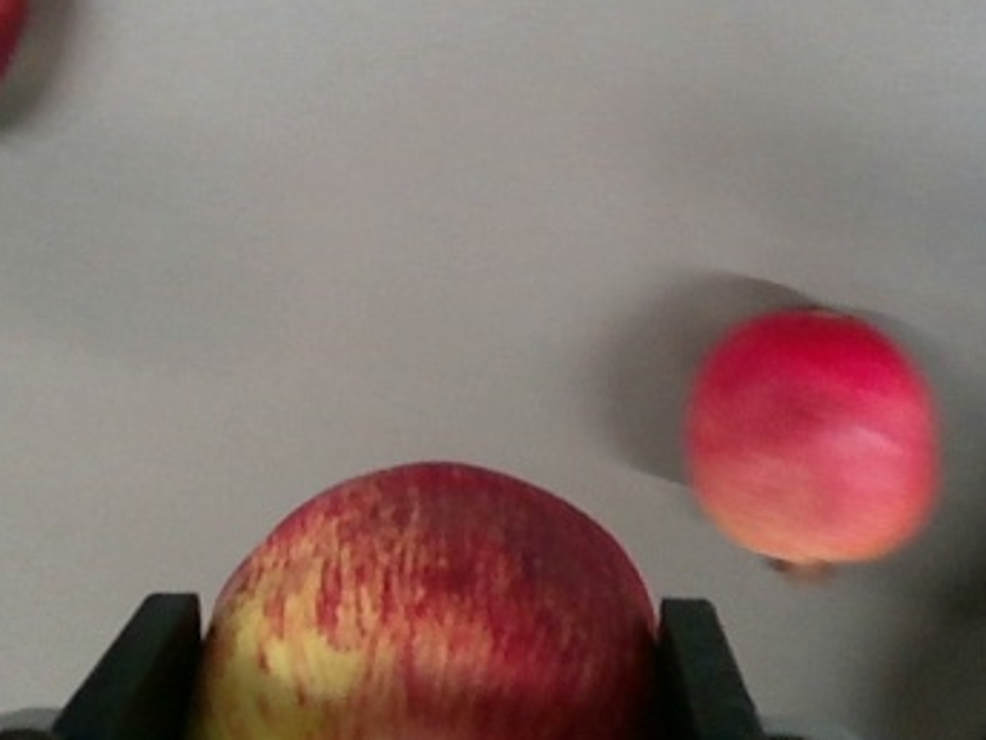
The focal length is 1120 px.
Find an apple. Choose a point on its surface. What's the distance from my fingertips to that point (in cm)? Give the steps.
Where the fingertips would meet: pixel (426, 682), depth ≈ 16.4 cm
Apple: pixel (417, 707), depth ≈ 13.0 cm
Ahead = object depth - fingertip depth = 13.0 - 16.4 = -3.4 cm
Right of the fingertips ≈ 0.1 cm
Down from the fingertips ≈ -1.0 cm
Straight-line distance = √(ahead² + right² + down²) = √((-3.4)² + 0.1² + (-1.0)²) = 3.5 cm
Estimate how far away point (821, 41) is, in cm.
35.6
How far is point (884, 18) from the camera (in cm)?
35.3
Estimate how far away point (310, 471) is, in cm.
40.8
